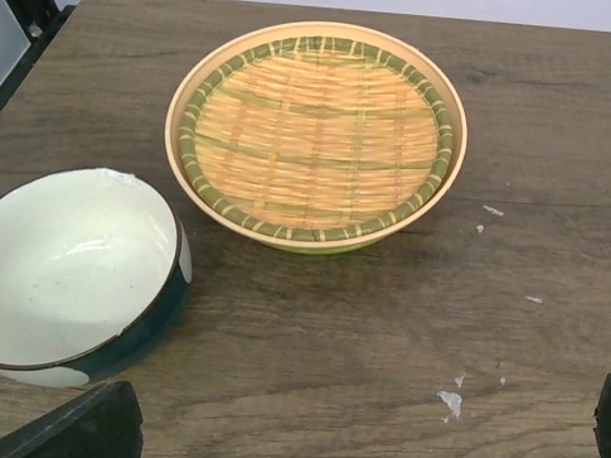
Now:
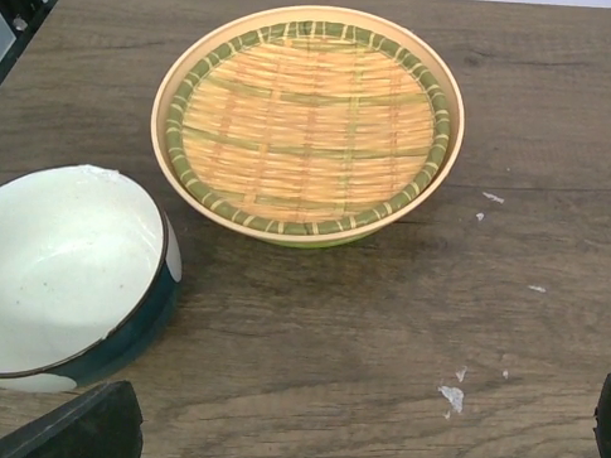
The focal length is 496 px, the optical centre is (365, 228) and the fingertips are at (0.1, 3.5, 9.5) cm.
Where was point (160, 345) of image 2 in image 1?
[168, 345]
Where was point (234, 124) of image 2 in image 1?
[245, 133]
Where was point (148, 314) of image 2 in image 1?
[159, 314]
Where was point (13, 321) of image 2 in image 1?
[26, 316]
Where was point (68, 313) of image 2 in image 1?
[80, 311]
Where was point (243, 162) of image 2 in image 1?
[253, 169]
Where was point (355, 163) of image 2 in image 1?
[361, 174]
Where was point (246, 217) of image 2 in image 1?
[255, 223]
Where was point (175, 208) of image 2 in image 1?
[187, 213]
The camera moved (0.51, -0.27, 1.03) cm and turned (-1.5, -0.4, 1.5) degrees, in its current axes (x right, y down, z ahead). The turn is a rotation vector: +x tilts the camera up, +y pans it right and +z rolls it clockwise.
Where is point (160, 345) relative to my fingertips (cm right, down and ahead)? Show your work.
In image 1: (168, 345)
Lens distortion: small
With the camera's turn undone = (168, 345) rotated by (1.5, 0.4, -1.5) degrees = (176, 336)
Parallax in x = 176 - 160 = 16 px
Pixels from centre = 176 - 365 = -189 px
Depth = (focal length * move right - pixels from centre * move ahead) / parallax = (496 * 0.51 - (-189) * 1.03) / 16 = (252.96 - (-194.67)) / 16 = 447.63 / 16 = 28.0 cm
Right of the camera = (x - centre x) * depth / focal length = (160 - 365) * 28.0 / 496 = -11.6 cm
Down from the camera = (y - centre y) * depth / focal length = (345 - 228) * 28.0 / 496 = 6.6 cm
Offset = (right, down, depth) - fingertips = (-11.6, 6.6, 28.0) - (0.1, 3.5, 9.5) = (-11.7, 3.1, 18.5) cm
Between the fingers? no
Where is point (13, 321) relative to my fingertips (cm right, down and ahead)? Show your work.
In image 1: (26, 316)
Lens distortion: small
With the camera's turn undone = (26, 316) rotated by (1.5, 0.4, -1.5) degrees = (35, 311)
Parallax in x = 35 - 13 = 22 px
Pixels from centre = 35 - 365 = -330 px
Depth = (focal length * move right - pixels from centre * move ahead) / parallax = (496 * 0.51 - (-330) * 1.03) / 22 = (252.96 - (-339.9)) / 22 = 592.86 / 22 = 26.9 cm
Right of the camera ~ -19.4 cm
Down from the camera ~ 5.1 cm
Offset = (right, down, depth) - fingertips = (-19.4, 5.1, 26.9) - (0.1, 3.5, 9.5) = (-19.5, 1.6, 17.4) cm
Between the fingers? no
